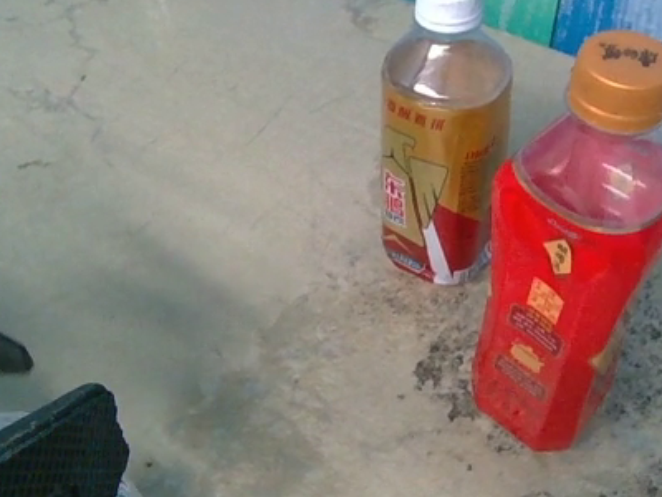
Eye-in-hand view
Real-world size check: the orange cap @ (621,78) or the red bottle @ (575,282), which is smaller?
A) the orange cap B) the red bottle
A)
in this photo, which way does the red bottle @ (575,282) have to slide to end up at the amber tea bottle @ (442,158): right or left?
A) left B) right
A)
To get the red bottle @ (575,282) to the amber tea bottle @ (442,158), which way does it have to go in the frame: down or up?
A) up B) down
A)
Someone wants to drag the amber tea bottle @ (442,158) to the orange cap @ (621,78). Do they drag it right or left in the picture?
A) right B) left
A)
